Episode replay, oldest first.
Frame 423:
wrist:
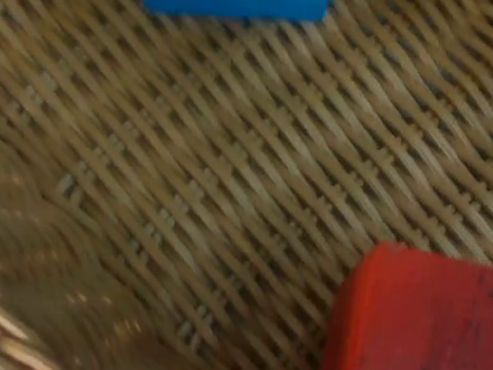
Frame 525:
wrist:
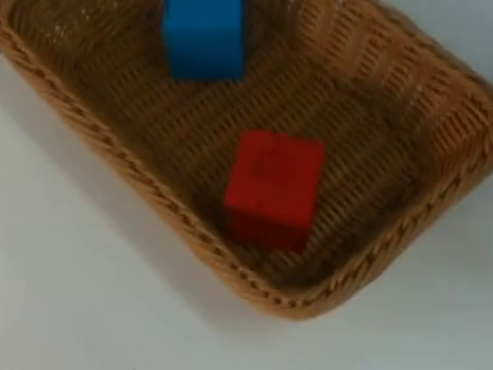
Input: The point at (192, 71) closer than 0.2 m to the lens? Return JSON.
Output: {"value": false}
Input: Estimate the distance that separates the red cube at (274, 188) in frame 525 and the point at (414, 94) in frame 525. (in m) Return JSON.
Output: {"value_m": 0.12}
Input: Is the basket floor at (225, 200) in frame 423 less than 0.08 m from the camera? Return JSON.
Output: {"value": false}
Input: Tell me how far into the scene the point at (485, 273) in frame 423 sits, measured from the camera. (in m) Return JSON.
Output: {"value_m": 0.13}
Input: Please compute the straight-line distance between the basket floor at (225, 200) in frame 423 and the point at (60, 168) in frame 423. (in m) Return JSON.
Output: {"value_m": 0.04}
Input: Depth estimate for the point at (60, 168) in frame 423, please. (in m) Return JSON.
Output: {"value_m": 0.19}
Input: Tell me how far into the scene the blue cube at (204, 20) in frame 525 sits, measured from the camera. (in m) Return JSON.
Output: {"value_m": 0.46}
